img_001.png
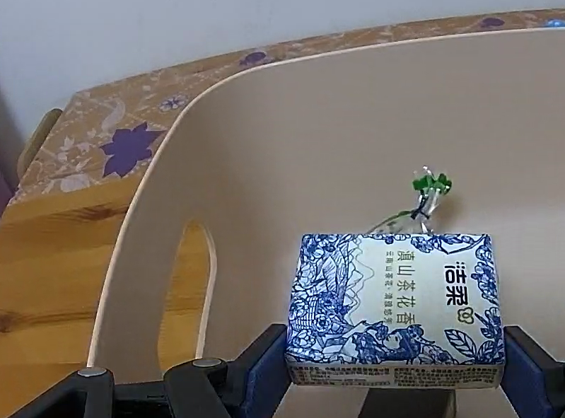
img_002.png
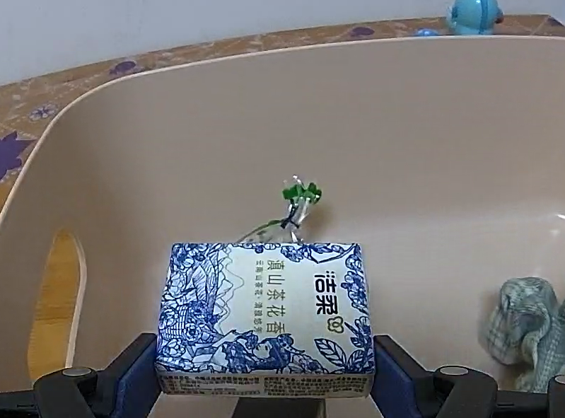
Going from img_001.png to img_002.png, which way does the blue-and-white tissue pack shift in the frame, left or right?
left

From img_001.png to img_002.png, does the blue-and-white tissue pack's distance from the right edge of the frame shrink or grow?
grow

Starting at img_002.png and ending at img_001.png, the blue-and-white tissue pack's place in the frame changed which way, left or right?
right

